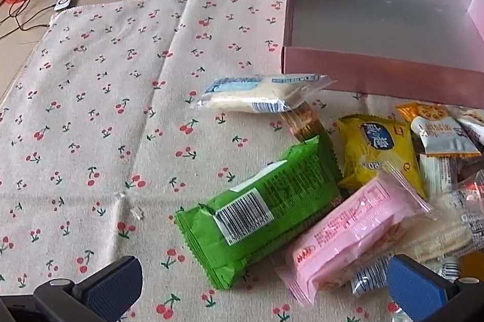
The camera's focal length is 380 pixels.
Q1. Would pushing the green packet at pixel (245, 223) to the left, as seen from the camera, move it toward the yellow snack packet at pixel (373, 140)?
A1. no

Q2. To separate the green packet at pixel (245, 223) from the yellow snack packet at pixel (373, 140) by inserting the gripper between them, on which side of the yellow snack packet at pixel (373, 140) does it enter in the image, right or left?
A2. left

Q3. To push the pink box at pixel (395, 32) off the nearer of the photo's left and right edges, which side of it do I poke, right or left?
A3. left

